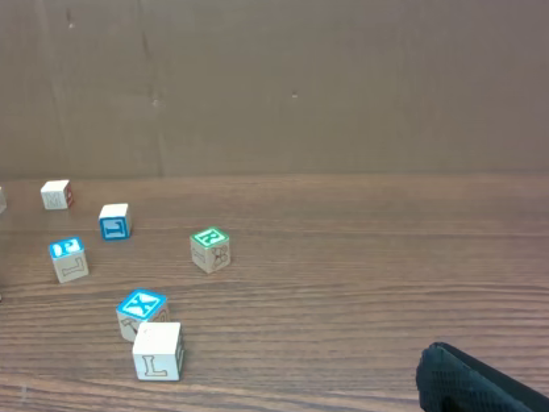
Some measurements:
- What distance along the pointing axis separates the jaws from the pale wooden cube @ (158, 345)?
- About 160 mm
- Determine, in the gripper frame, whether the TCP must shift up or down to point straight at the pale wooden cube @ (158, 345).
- Down
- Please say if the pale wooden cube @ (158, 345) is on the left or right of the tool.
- Left
